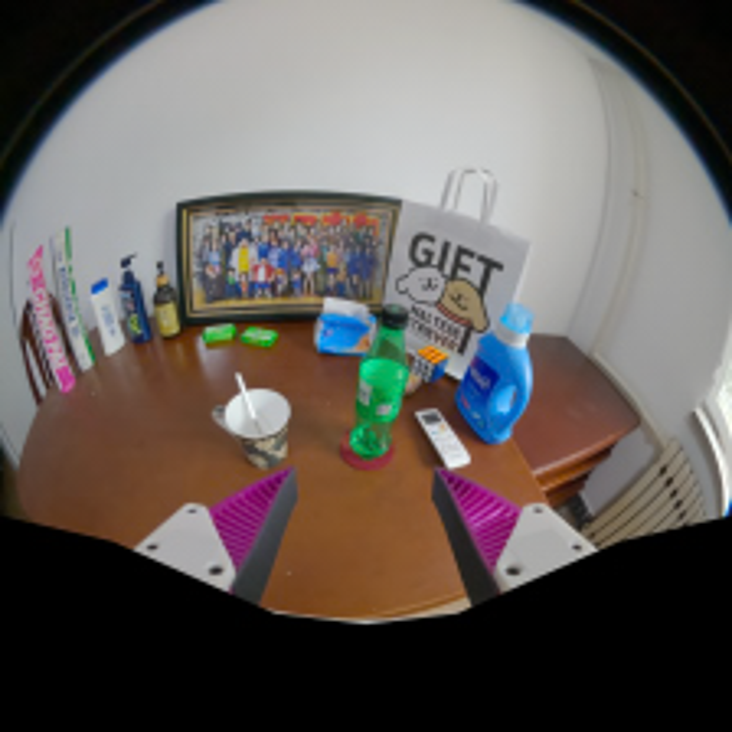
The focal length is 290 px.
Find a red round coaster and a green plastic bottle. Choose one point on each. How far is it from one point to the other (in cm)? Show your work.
Red round coaster: pixel (348, 452), depth ≈ 44.3 cm
Green plastic bottle: pixel (383, 370), depth ≈ 33.1 cm
Gap across the image ≈ 14.2 cm
Depth gap = 44.3 − 33.1 = 11.2 cm
Straight-line distance = √(gap across the image² + depth gap²) = √(14.2² + 11.2²) = 18.1 cm
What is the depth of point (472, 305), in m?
0.55
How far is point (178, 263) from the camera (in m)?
0.60
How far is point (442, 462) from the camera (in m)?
0.45
